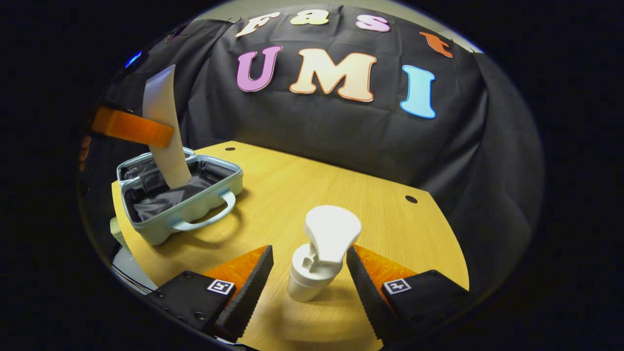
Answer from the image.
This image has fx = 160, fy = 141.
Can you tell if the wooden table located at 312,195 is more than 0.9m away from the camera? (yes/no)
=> no
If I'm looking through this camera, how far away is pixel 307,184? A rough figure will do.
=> 0.54m
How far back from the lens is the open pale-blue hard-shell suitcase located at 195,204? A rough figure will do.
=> 0.25m
